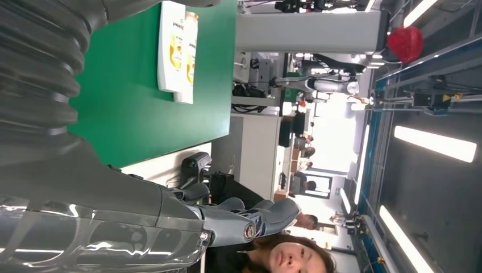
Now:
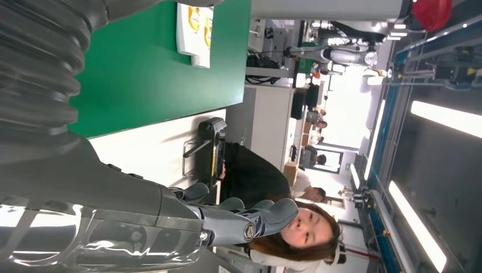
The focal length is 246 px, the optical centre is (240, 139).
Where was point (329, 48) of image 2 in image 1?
[313, 78]
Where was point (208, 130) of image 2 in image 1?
[192, 167]
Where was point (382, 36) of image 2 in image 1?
[362, 66]
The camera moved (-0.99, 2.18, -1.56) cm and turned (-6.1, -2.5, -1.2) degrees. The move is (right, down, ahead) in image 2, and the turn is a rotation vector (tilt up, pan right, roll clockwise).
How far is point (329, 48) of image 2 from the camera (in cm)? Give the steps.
Same point in image 1: (313, 78)
Lens distortion: small
Corrected for the turn = (313, 78) rotated by (6.1, 2.5, 1.2) degrees = (329, 50)
Disparity in y = 50 - 48 = 2 px, too small to triangulate
Estimated depth: about 159.4 cm
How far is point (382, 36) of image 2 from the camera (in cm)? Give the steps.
Same point in image 1: (362, 66)
Lens distortion: small
Corrected for the turn = (362, 66) rotated by (6.1, 2.5, 1.2) degrees = (383, 37)
Disparity in x = 383 - 382 = 1 px, too small to triangulate
Estimated depth: about 146.5 cm
